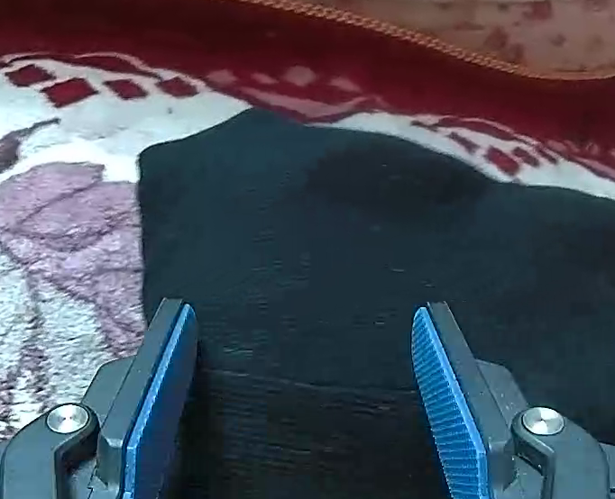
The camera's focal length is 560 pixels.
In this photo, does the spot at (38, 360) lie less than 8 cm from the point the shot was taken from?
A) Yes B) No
B
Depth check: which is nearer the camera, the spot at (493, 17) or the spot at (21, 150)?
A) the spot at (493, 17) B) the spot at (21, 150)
B
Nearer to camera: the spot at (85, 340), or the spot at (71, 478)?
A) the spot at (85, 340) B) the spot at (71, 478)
B
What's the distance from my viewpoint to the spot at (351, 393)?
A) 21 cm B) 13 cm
B
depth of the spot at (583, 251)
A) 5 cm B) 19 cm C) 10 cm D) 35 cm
B
